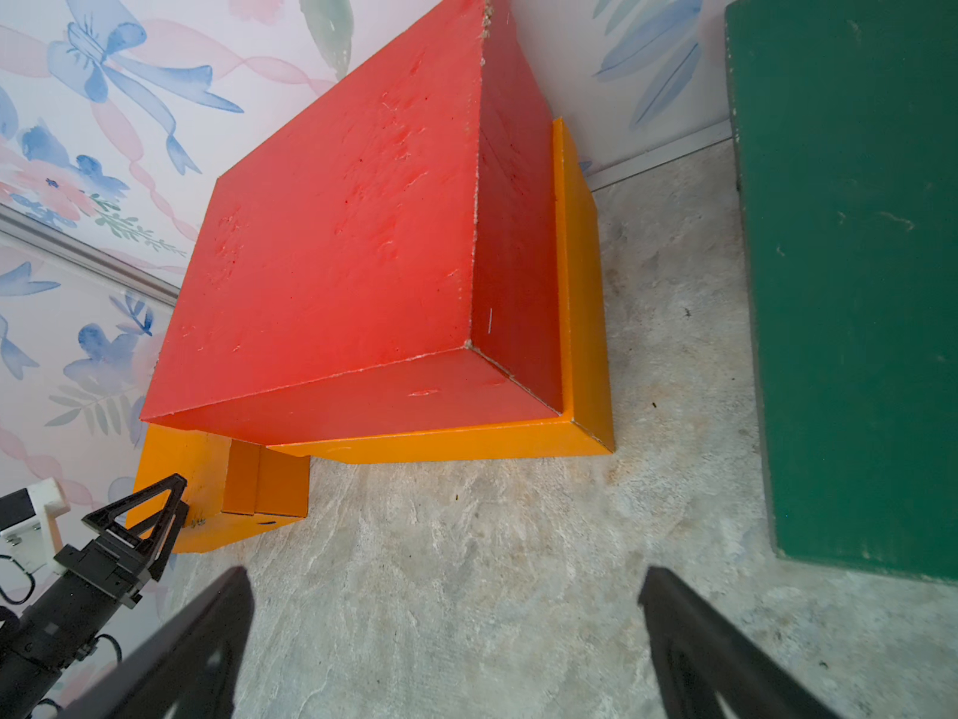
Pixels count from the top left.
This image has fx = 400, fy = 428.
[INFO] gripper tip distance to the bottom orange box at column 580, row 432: 7.9 inches
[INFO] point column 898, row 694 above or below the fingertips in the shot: below
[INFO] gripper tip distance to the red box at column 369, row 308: 5.9 inches
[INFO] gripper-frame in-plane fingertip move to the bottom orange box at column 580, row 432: right by 3.3 inches / down by 3.0 inches
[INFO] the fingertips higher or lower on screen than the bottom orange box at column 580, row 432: lower
